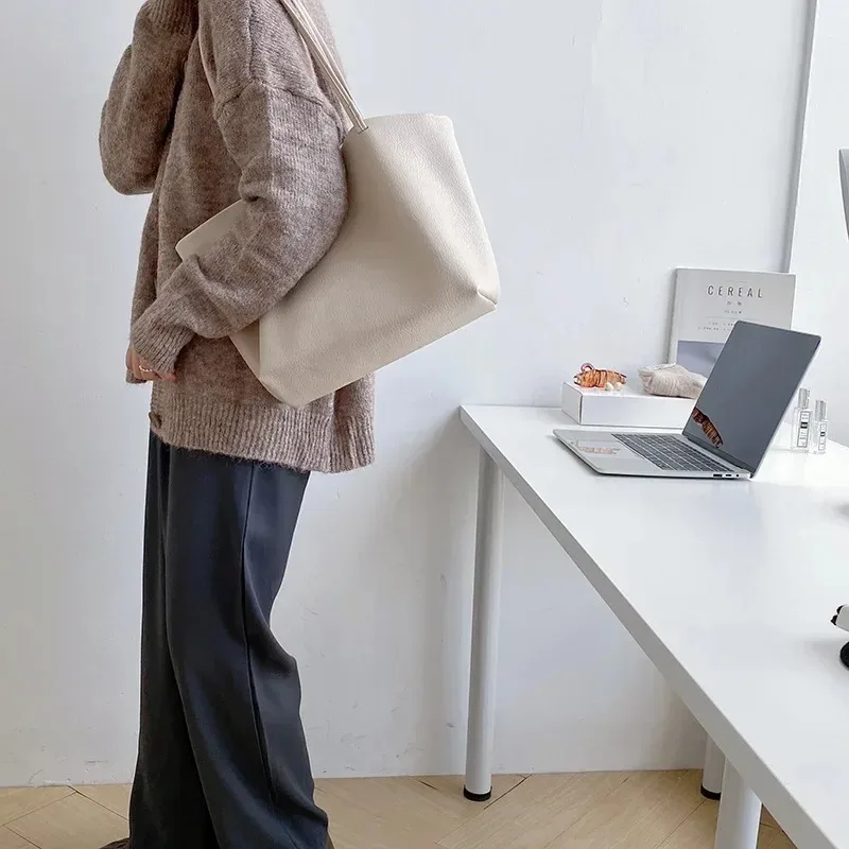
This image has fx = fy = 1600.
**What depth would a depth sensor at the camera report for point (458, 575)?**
Close to 2.74 m.

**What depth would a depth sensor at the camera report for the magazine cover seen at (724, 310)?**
Close to 2.67 m.

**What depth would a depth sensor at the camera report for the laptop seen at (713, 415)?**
Close to 2.31 m.

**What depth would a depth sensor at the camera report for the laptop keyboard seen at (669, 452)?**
Close to 2.27 m.

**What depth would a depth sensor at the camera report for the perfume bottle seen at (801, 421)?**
Close to 2.42 m.

